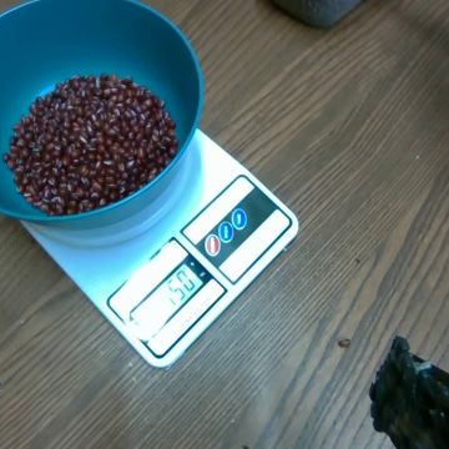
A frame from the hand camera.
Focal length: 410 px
**Wrist camera view: which way, up or down, to aim the gripper at the bowl at (56, 39)?**
up

**Which direction and how far sideways to align the fingertips with the scale at (161, 267)? (Unit: cm) Use signs: + is right.**
-2.2

**Does the TCP fall short of the bowl at (56, 39) after 10 centimetres along its heading? Return a boolean.**
True

**Find the left/right offset of the bowl at (56, 39) relative to the tips of the gripper. (Unit: cm) Use signs: + is right.**
-10.0

**Along the tool's pointing axis, how far past the tip is the scale at (161, 267)? (Unit: cm)**
17.9

